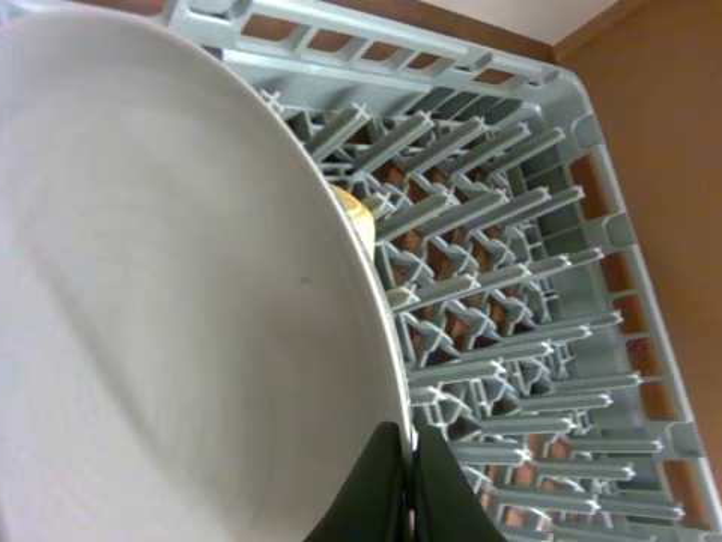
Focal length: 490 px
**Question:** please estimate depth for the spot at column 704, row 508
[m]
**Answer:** 0.389 meters

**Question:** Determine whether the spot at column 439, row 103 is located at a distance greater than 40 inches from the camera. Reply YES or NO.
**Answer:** NO

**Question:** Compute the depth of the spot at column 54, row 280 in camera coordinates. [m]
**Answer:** 0.145 meters

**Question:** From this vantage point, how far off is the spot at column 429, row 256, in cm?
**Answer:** 38.8 centimeters

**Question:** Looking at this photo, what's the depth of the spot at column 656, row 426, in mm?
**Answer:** 411 millimeters

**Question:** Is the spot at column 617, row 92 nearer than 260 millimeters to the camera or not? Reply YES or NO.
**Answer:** NO

